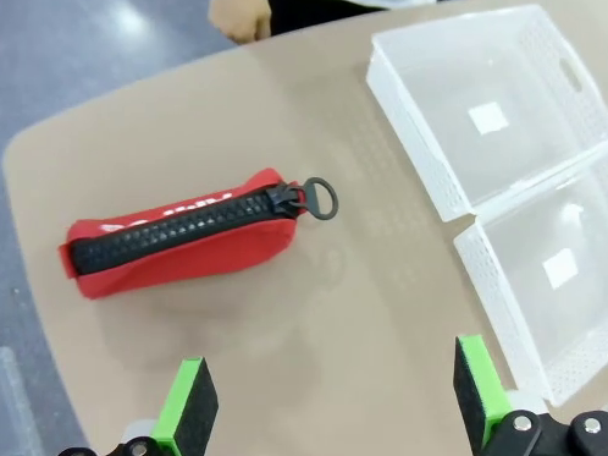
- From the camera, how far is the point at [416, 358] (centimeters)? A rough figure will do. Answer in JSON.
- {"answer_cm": 44}
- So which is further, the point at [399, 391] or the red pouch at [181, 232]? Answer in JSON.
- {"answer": "point at [399, 391]"}
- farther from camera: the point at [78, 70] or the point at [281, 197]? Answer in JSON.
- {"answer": "point at [78, 70]"}
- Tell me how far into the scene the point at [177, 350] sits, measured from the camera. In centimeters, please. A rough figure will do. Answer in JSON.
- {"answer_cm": 41}
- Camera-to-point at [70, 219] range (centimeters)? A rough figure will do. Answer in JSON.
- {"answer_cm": 42}
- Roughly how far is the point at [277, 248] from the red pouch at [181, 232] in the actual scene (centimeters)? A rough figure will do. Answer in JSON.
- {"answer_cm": 11}
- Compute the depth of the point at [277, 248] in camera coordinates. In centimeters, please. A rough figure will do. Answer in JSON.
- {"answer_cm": 42}
